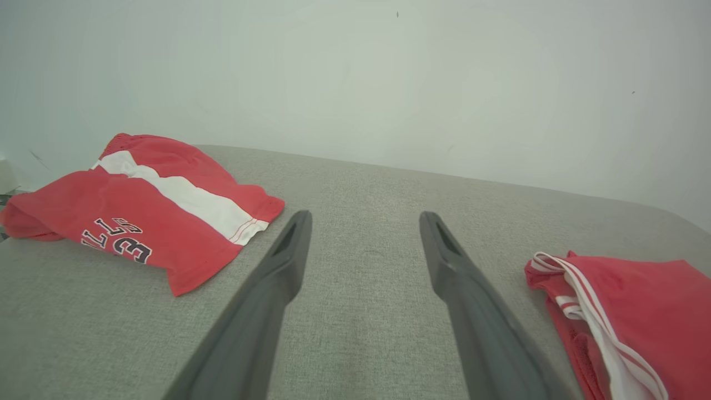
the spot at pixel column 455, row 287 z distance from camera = 3.0 in
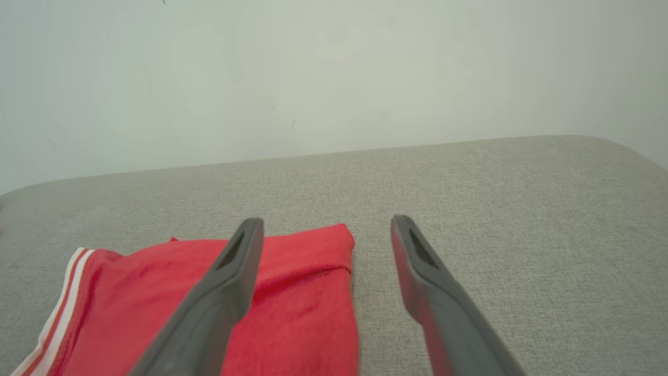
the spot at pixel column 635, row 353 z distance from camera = 6.7 in
